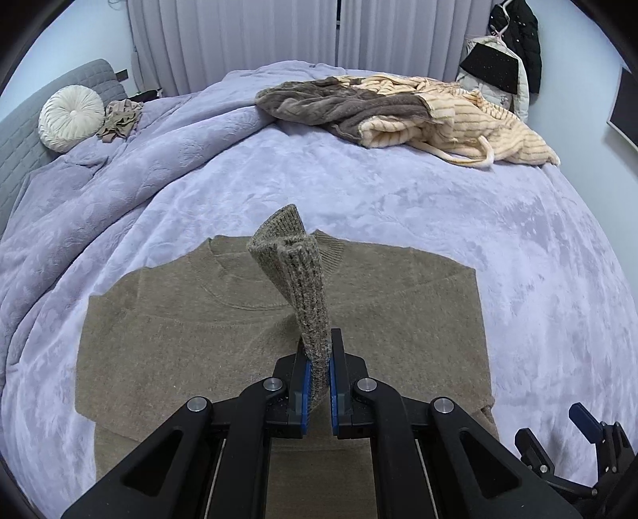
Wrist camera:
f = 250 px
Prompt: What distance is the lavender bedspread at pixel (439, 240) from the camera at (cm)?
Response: Approx. 28.0 centimetres.

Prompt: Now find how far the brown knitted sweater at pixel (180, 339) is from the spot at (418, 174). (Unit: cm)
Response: Approx. 38.7 centimetres.

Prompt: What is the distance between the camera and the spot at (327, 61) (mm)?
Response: Approx. 1106 millimetres.

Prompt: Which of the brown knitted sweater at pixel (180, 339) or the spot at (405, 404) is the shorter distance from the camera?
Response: The spot at (405, 404).

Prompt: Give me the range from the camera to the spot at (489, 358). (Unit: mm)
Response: Approx. 199 millimetres.

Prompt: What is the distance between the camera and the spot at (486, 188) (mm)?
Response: Approx. 332 millimetres.

